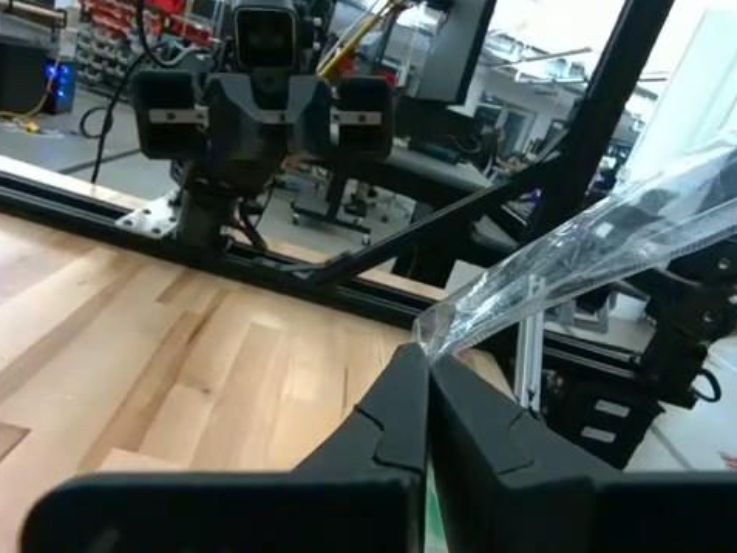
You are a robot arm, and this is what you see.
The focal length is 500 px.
> How far back from the lens is the wrapped toothbrush at x=621, y=232? Report lengths in millimeters.
99
> Compute the depth of the spot at pixel x=360, y=107 in camera coordinates. Report lengths in millimeters.
392
> What depth does the camera see the spot at pixel x=201, y=281 at? Report lengths in millimeters.
521
> nearer the camera? the spot at pixel x=421, y=207 or the spot at pixel x=3, y=68
spot at pixel x=421, y=207
> Estimate the distance from the camera to the spot at pixel x=657, y=108. Report lengths in millimeters.
3456
> Estimate the true distance between the spot at pixel x=479, y=352 and the wrapped toothbrush at x=621, y=232. Report lengths in millimeters.
496
> camera to the spot at pixel x=323, y=502 longer than camera to the spot at pixel x=479, y=352? Answer yes or no.
no
